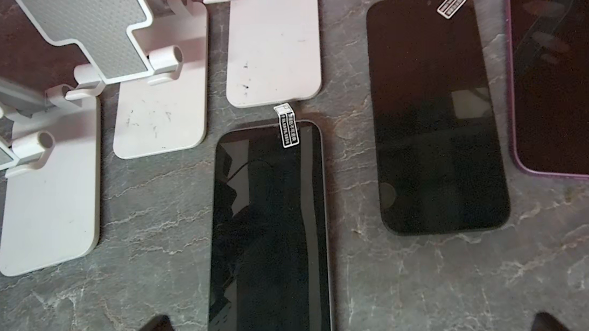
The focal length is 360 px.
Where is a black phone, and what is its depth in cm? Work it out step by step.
Location: (439, 113)
Endpoints: (373, 124), (492, 105)
Size in pixels = sqrt((492 - 373)^2 + (124 - 105)^2) = 121 px
Actual size ≈ 7.2 cm
Depth = focal length * actual size / size in pixels = 360 * 7.2 / 121 = 21.4 cm
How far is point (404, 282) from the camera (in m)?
0.201
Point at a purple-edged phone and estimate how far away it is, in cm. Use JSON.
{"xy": [579, 63], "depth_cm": 21.6}
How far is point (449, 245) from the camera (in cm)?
20.3
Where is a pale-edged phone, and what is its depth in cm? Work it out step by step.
Location: (272, 264)
Endpoints: (210, 266), (329, 266)
Size in pixels = 329 - 210 = 119 px
Actual size ≈ 7.0 cm
Depth = focal length * actual size / size in pixels = 360 * 7.0 / 119 = 21.2 cm
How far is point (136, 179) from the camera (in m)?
0.246
